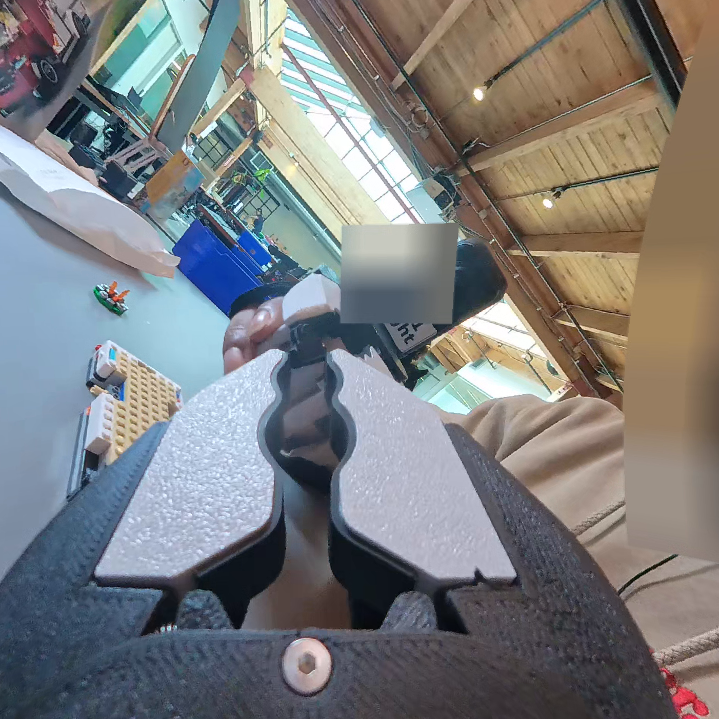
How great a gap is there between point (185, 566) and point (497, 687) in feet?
0.147

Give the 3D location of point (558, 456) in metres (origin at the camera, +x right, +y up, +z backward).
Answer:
(0.156, -0.081, -0.350)

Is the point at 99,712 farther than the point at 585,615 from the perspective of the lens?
No

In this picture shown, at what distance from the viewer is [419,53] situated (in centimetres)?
419.7

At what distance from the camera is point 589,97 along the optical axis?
138.28 inches

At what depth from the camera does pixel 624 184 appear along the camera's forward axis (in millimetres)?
3856

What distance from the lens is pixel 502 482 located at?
0.084 metres

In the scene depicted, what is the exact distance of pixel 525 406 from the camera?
1.425ft

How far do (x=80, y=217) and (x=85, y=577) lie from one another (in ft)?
1.507

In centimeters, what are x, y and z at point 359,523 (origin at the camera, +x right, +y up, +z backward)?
(0.0, -2.9, -7.1)

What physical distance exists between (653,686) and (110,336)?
360mm

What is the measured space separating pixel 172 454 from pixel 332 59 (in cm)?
596.0

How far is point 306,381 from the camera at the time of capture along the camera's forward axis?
0.195 metres

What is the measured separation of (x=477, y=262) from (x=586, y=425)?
19.8 centimetres

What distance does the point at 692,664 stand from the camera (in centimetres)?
21.0

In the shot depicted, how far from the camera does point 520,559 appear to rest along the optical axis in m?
0.068

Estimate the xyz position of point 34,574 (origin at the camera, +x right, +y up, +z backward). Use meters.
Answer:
(-0.050, -0.033, -0.055)

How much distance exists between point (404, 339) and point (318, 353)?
148 mm

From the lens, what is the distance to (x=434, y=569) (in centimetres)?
6.5
